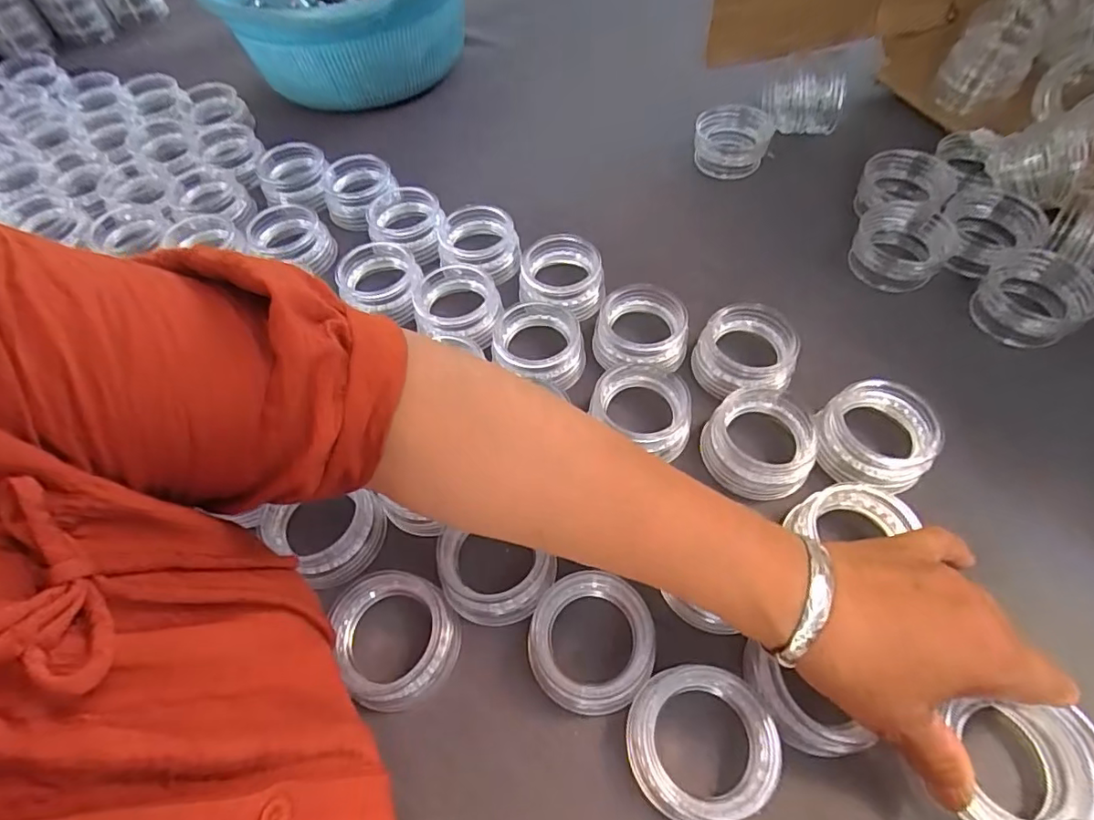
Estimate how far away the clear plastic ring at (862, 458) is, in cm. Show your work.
Edge pixels: (817, 436), (943, 436)
True size ≈ 7.8 cm
Apparent size = 943 - 817 = 126 px
Focal length ≈ 550 px
Depth = focal length * true size / apparent size = 550 * 7.8 / 126 = 34.0 cm
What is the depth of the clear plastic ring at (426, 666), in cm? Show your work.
Edge pixels: (395, 570), (395, 712)
True size ≈ 7.6 cm
Apparent size = 712 - 570 = 142 px
Depth = focal length * true size / apparent size = 550 * 7.6 / 142 = 29.4 cm
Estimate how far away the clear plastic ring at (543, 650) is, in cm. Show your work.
Edge pixels: (590, 570), (590, 716)
True size ≈ 7.7 cm
Apparent size = 716 - 570 = 146 px
Depth = focal length * true size / apparent size = 550 * 7.7 / 146 = 29.0 cm
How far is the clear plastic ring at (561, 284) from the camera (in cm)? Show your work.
Edge pixels: (578, 236), (578, 321)
True size ≈ 6.6 cm
Apparent size = 321 - 236 = 85 px
Depth = focal length * true size / apparent size = 550 * 6.6 / 85 = 42.7 cm
